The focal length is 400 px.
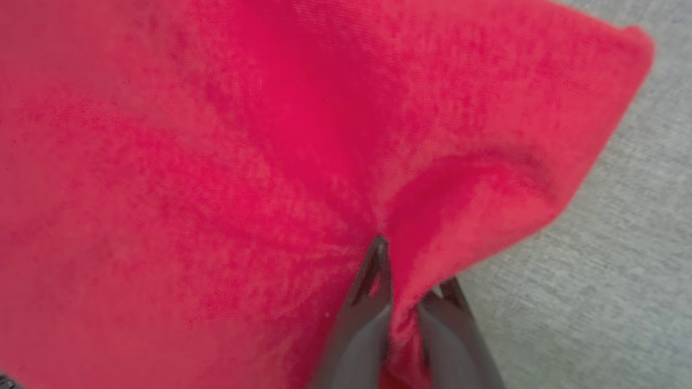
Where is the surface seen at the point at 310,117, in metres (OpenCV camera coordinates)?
(-0.009, -0.020, 0.107)

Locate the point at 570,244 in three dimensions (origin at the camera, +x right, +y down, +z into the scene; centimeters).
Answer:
(5.7, 1.3, 9.4)

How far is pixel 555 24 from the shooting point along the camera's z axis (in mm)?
87

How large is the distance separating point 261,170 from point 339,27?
43 millimetres

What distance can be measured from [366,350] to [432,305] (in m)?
0.02

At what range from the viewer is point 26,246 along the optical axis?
13.2 centimetres

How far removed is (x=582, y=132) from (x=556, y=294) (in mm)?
41

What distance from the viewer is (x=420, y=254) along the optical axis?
0.08m

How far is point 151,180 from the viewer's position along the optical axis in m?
0.12

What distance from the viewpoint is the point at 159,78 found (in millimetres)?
119

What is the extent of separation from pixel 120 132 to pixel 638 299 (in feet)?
0.49

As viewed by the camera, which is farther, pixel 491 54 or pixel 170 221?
pixel 170 221

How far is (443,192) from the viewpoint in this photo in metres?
0.09

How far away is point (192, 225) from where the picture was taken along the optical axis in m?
0.12

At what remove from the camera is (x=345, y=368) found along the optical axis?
2.52 inches

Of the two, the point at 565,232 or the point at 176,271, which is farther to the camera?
the point at 176,271

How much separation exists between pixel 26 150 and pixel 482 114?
5.42 inches

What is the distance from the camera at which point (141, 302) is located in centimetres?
12.1

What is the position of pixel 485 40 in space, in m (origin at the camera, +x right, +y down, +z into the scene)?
(0.032, -0.036, 0.090)

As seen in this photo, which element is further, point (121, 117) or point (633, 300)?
point (121, 117)

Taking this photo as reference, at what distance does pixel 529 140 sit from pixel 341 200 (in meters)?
0.05
